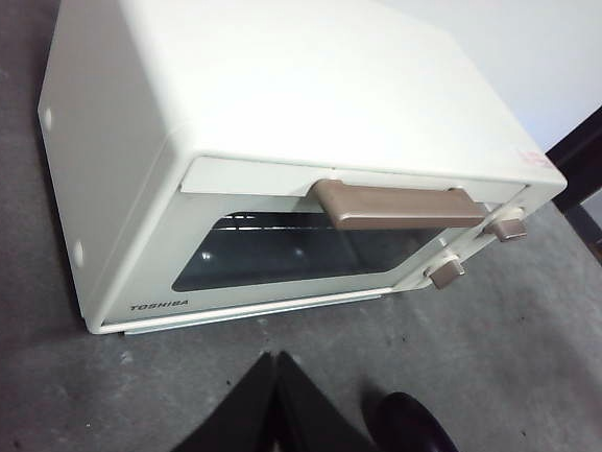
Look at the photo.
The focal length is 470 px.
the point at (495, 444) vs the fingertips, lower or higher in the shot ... lower
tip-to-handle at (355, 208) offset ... right: 0.040m, then up: 0.005m, then forward: 0.135m
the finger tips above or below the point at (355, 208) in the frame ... below
